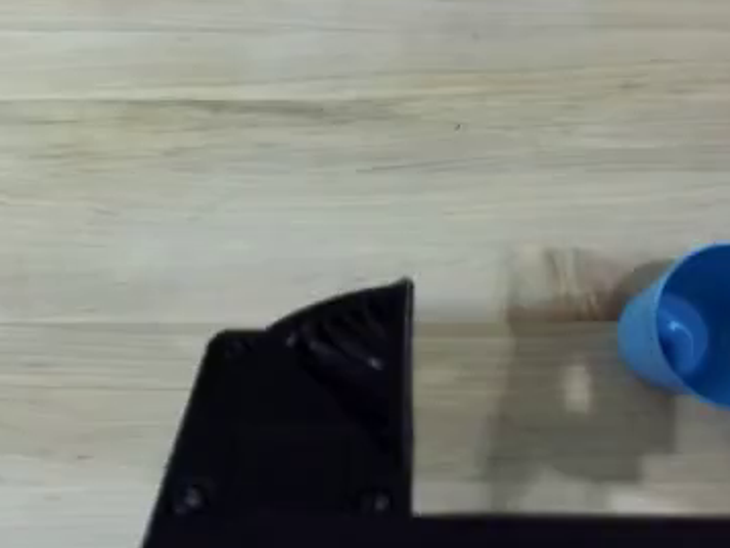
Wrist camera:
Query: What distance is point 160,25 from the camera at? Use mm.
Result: Roughly 494 mm from the viewpoint.
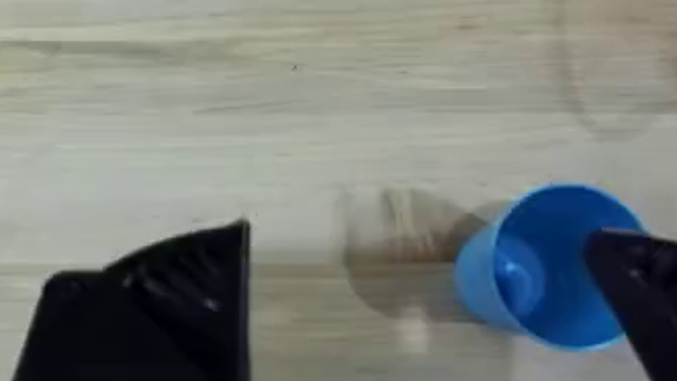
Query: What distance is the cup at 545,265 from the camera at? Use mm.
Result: Roughly 451 mm from the viewpoint.
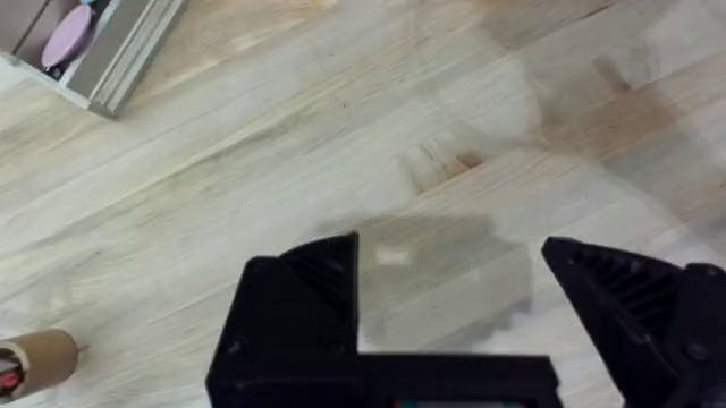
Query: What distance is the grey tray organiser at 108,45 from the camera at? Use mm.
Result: Roughly 456 mm from the viewpoint.
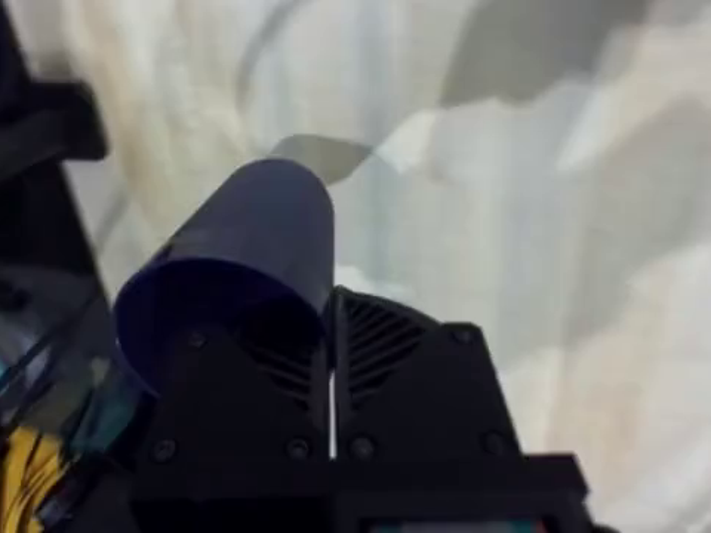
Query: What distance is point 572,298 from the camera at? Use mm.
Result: Roughly 302 mm from the viewpoint.
